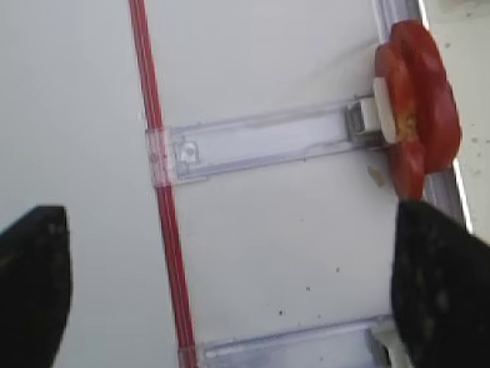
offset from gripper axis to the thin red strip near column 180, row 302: Left: 2.9 centimeters, then down: 19.3 centimeters.
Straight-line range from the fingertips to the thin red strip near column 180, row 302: 29.4 centimeters.
